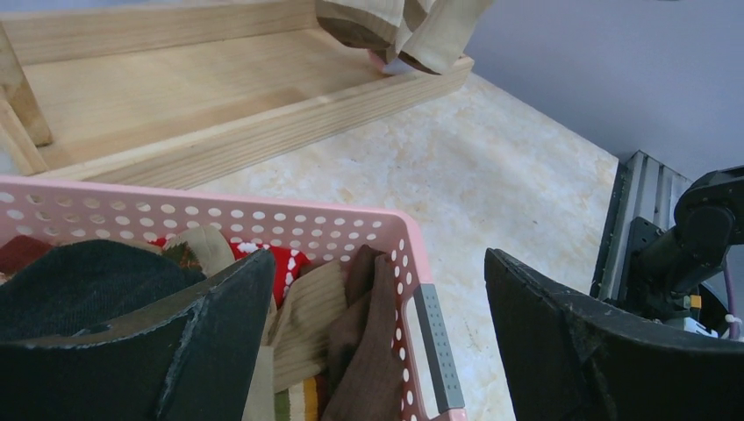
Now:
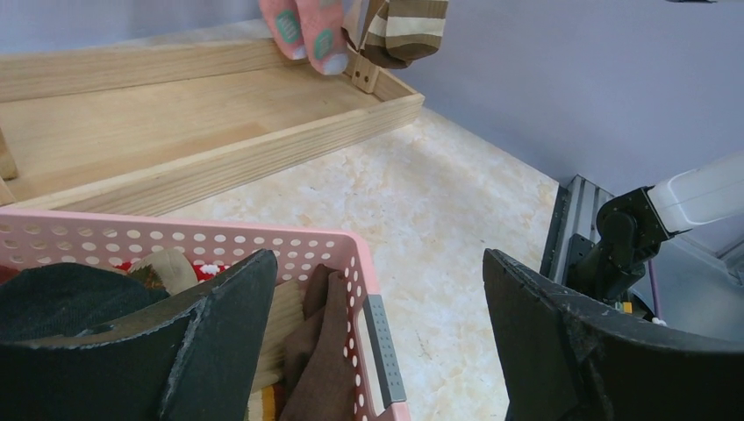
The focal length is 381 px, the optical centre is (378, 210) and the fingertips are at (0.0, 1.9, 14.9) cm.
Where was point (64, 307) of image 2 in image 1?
[95, 290]
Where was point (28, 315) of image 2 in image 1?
[58, 298]
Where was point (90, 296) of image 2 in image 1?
[123, 277]
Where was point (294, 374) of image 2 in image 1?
[338, 367]
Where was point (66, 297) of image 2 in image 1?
[99, 278]
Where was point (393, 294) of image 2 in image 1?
[439, 278]
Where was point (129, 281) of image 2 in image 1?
[163, 261]
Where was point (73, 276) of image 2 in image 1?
[105, 254]
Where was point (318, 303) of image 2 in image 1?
[363, 288]
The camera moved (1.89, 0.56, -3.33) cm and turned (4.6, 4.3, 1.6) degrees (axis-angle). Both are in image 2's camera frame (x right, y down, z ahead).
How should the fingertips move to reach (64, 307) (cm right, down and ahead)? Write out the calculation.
Same point in image 1: (95, 290)
Lens distortion: small
Without the rotation = (95, 290) rotated by (-4.6, -4.3, -1.6) degrees = (44, 338)
Parallax in y = 338 − 307 = 31 px
Pixels from centre = 338 − 210 = 128 px
Depth = (focal length × move down − pixels from centre × move ahead) ÷ parallax = (381 × 0.56 − 128 × (-3.33)) ÷ 31 = (213.36 − (-426.24)) ÷ 31 = 639.6 ÷ 31 = 20.6 cm
Right of the camera ≈ -17.3 cm
Down from the camera ≈ 5.3 cm
From the fingertips = (right, down, depth) − fingertips = (-17.3, 5.3, 20.6) − (0.0, 1.9, 14.9) = (-17.3, 3.4, 5.7) cm
Would closing now pinch that exact spot? no
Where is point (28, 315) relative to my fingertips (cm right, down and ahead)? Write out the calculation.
Same point in image 1: (58, 298)
Lens distortion: small
Without the rotation = (58, 298) rotated by (-4.6, -4.3, -1.6) degrees = (0, 349)
Parallax in y = 349 − 315 = 34 px
Pixels from centre = 349 − 210 = 139 px
Depth = (focal length × move down − pixels from centre × move ahead) ÷ parallax = (381 × 0.56 − 139 × (-3.33)) ÷ 34 = (213.36 − (-462.87)) ÷ 34 = 676.23 ÷ 34 = 19.9 cm
Right of the camera ≈ -18.5 cm
Down from the camera ≈ 5.6 cm
From the fingertips = (right, down, depth) − fingertips = (-18.5, 5.6, 19.9) − (0.0, 1.9, 14.9) = (-18.5, 3.7, 5.0) cm
Would closing now pinch that exact spot? no
